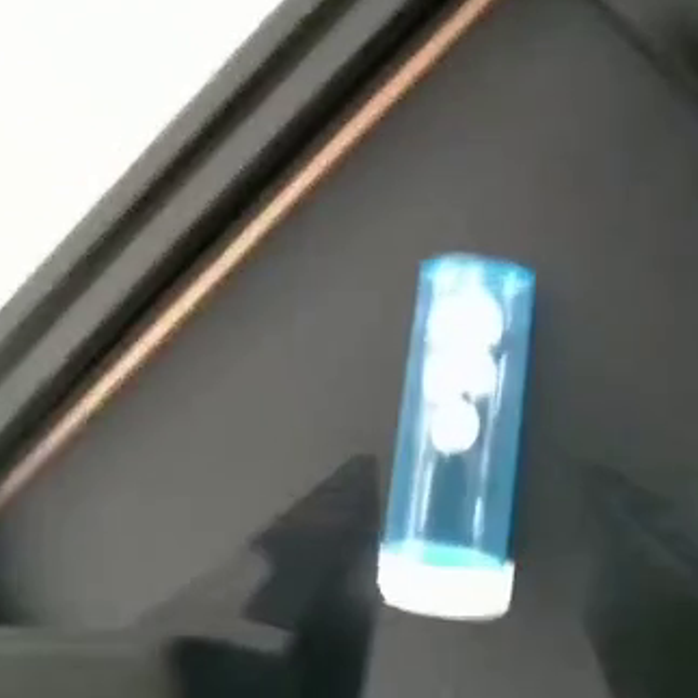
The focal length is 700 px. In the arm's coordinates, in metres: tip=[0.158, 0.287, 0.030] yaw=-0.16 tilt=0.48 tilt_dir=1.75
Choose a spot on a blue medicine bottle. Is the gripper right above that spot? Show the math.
Blue medicine bottle: at (457, 437)
Spot straight below the gripper: (476, 489)
Offset right in the picture ≈ -0.003 m
Offset up in the picture ≈ 0.010 m
Picture right, in the arm's axes = (cos(yaw), sin(yaw)) = (cos(-0.16), sin(-0.16)) = (0.987, -0.159)
Picture up, in the arm's axes = (-sin(yaw), cos(yaw)) = (0.159, 0.987)
Move = offset right × picture right + offset up × picture up = -0.003 × (0.987, -0.159) + 0.010 × (0.159, 0.987) = (-0.001, 0.010) m
Target = tip + move = (0.158, 0.287) + (-0.001, 0.010) = (0.157, 0.297) m
Length of the move = √((-0.001)² + 0.010²) = 0.010 m
Lined up (within 0.02 m)? 0.010 < 0.02, so yes
